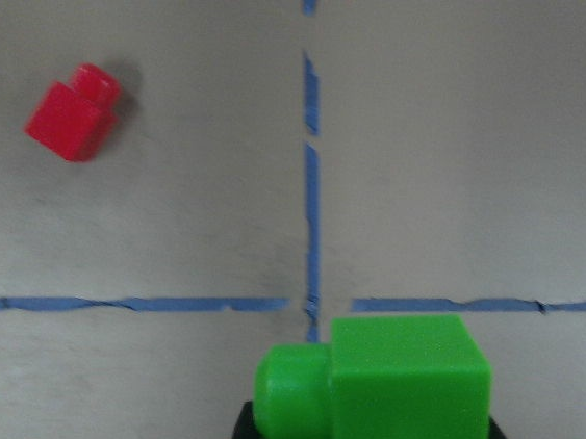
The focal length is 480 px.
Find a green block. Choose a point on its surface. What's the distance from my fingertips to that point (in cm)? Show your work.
Where the fingertips would meet: at (361, 423), depth ≈ 16.0 cm
Green block: at (376, 413), depth ≈ 12.1 cm
Ahead = object depth − fingertip depth = 12.1 − 16.0 = -3.9 cm
Right of the fingertips ≈ 0.1 cm
Down from the fingertips ≈ -1.7 cm
Distance = √(ahead² + right² + down²) = √((-3.9)² + 0.1² + (-1.7)²) = 4.3 cm
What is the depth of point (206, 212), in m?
0.335
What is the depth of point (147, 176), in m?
0.328
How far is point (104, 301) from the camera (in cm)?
33.8
